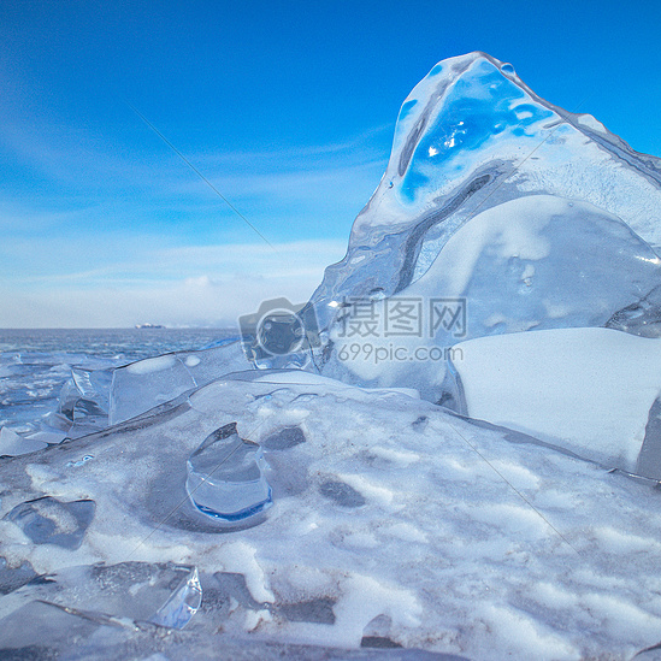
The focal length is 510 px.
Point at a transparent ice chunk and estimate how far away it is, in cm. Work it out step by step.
Location: (170, 377)
Edges: (111, 400), (241, 349)
Size in pixels = sqrt((241 - 111)^2 + (400 - 349)^2) = 140 px
Real size: about 37.8 cm
Distance = focal length * real size / size in pixels = 510 * 37.8 / 140 = 137.7 cm
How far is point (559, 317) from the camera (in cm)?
119.2
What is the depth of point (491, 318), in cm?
125.1
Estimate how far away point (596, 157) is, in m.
1.315
